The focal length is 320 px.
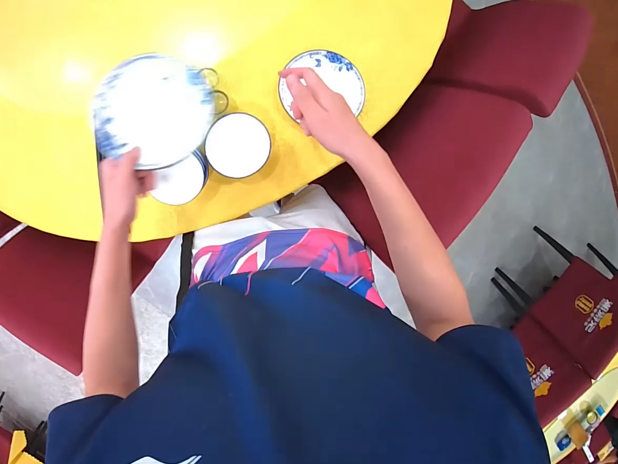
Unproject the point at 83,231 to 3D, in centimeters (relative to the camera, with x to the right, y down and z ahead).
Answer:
(-56.7, -1.7, 67.7)

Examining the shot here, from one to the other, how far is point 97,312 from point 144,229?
323mm

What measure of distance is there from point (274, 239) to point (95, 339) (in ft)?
1.03

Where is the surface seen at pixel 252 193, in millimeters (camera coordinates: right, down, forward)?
(-114, -81, 660)

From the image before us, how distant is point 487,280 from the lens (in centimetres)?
169.5

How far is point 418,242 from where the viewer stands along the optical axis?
1.201 feet

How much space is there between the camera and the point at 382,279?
0.58 metres

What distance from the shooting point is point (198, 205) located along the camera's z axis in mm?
643

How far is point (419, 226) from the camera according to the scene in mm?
368

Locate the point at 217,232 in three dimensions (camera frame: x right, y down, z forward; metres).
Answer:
(-0.184, 0.000, 0.637)

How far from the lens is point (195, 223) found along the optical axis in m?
0.66

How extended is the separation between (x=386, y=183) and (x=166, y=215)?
0.48 m

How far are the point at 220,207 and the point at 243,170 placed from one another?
5.60 inches

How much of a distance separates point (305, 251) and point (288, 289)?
143 mm

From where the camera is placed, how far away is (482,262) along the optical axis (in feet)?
5.34

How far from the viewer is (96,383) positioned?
0.32 metres

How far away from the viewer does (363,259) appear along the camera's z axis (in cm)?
52.3

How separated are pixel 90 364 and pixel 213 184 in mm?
422
